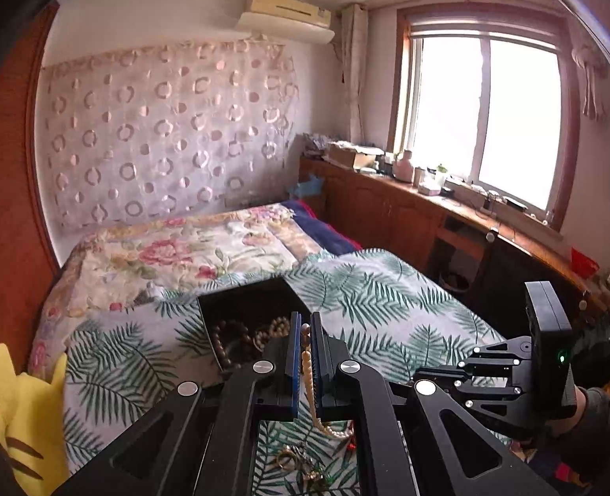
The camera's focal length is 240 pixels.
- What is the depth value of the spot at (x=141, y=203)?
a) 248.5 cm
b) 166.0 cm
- b
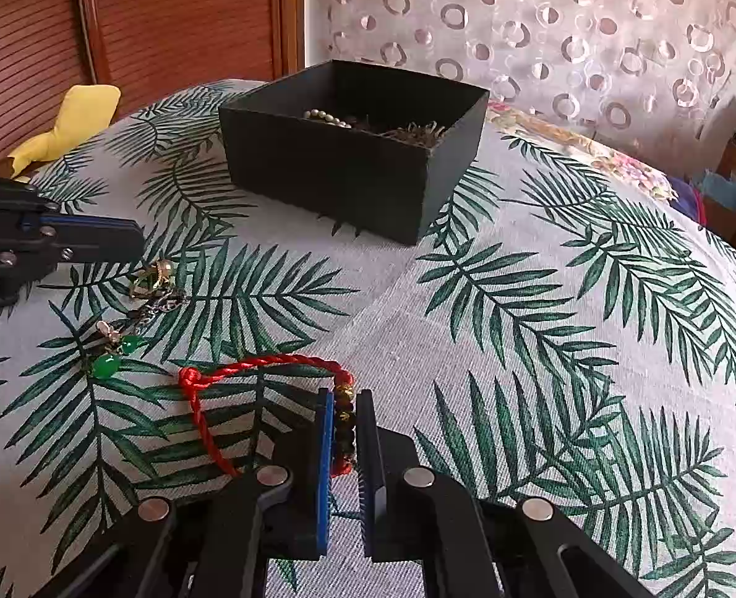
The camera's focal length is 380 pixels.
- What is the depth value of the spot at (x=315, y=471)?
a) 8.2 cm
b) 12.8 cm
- a
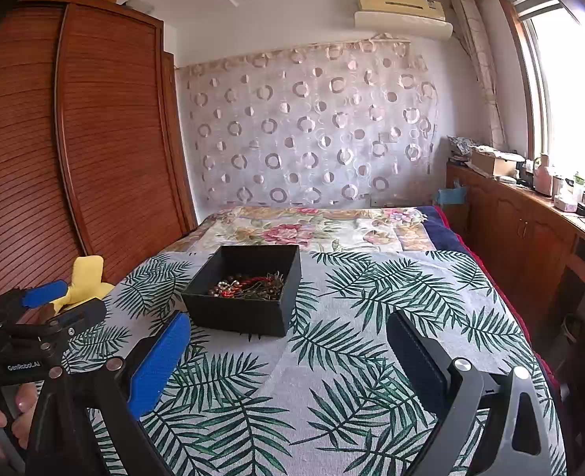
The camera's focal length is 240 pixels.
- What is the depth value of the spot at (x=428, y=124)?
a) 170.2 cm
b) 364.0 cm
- a
